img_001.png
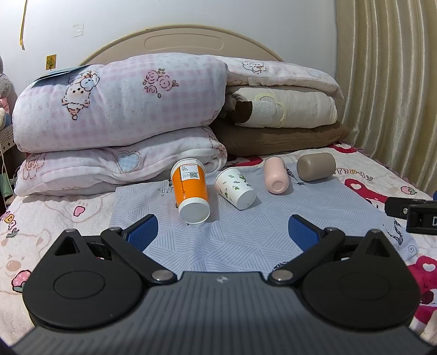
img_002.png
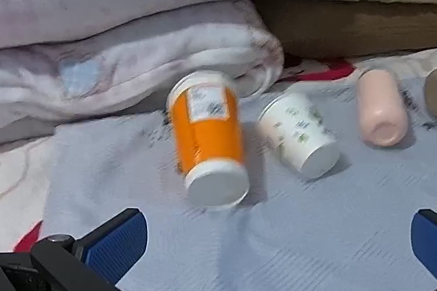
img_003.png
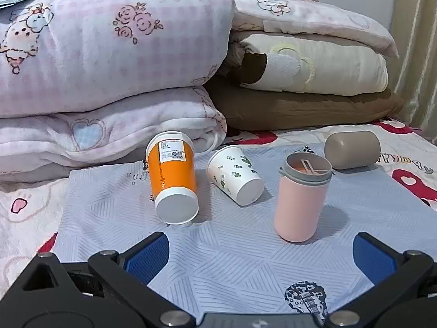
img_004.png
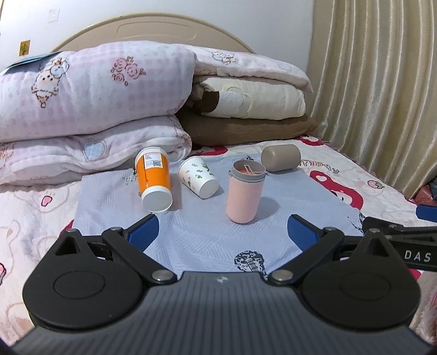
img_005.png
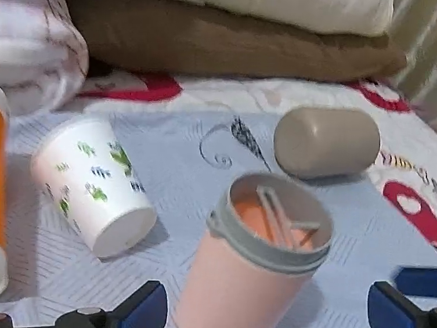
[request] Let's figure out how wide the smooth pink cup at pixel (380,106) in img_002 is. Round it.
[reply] Approximately 6 centimetres.
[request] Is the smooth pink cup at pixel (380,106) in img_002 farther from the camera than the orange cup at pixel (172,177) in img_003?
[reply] Yes.
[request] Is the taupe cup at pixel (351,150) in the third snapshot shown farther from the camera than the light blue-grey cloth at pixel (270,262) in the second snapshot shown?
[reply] Yes.
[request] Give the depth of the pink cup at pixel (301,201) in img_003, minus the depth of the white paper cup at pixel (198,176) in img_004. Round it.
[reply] -9 centimetres.
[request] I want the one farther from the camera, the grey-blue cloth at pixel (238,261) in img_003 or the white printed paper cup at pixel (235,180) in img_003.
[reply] The white printed paper cup.
